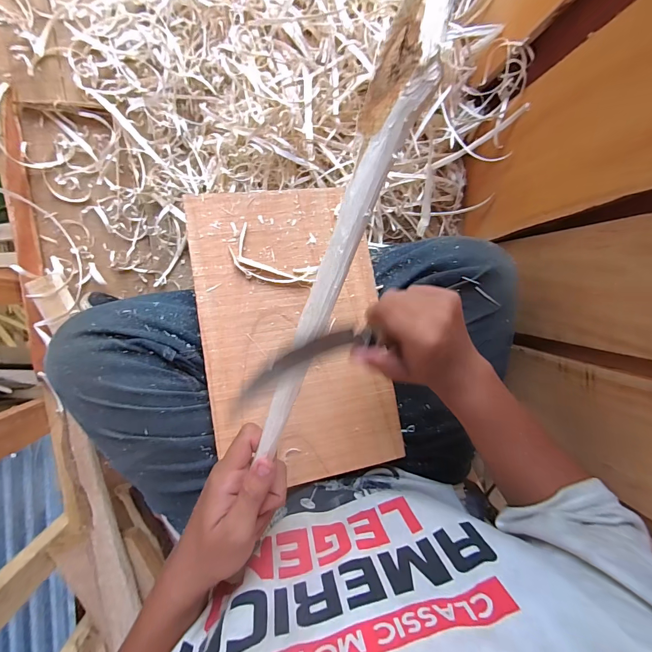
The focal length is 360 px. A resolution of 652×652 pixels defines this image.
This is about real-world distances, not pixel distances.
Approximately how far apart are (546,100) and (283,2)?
0.370 meters

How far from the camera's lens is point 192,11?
51.5 centimetres

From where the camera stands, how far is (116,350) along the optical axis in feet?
1.152

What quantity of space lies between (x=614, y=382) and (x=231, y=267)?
1.360ft

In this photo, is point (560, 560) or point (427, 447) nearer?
point (560, 560)

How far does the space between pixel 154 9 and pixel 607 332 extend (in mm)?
707

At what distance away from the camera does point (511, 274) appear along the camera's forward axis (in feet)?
1.316

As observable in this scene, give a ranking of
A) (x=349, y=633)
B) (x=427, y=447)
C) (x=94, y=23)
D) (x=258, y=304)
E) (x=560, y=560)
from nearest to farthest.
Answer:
(x=349, y=633) < (x=560, y=560) < (x=258, y=304) < (x=427, y=447) < (x=94, y=23)

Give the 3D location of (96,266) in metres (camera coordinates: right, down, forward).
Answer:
(-0.344, -0.089, 0.537)

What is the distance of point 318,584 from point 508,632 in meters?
0.142

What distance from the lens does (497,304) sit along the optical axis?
397 mm

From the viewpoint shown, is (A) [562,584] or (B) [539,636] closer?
(B) [539,636]

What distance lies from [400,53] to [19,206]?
573mm

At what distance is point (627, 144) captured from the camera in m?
0.325

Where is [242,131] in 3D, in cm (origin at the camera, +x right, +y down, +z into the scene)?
(-12.0, -27.6, 51.4)

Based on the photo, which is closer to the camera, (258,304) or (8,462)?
(258,304)

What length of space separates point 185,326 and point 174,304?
3.1 cm

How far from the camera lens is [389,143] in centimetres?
19.6

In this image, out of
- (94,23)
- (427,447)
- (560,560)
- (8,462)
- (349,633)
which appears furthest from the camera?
(8,462)

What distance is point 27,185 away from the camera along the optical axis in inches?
20.40

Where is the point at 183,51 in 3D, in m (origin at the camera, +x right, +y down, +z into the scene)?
(-0.203, -0.390, 0.514)

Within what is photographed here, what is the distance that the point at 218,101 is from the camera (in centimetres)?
52.7

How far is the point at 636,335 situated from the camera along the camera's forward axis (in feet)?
1.084
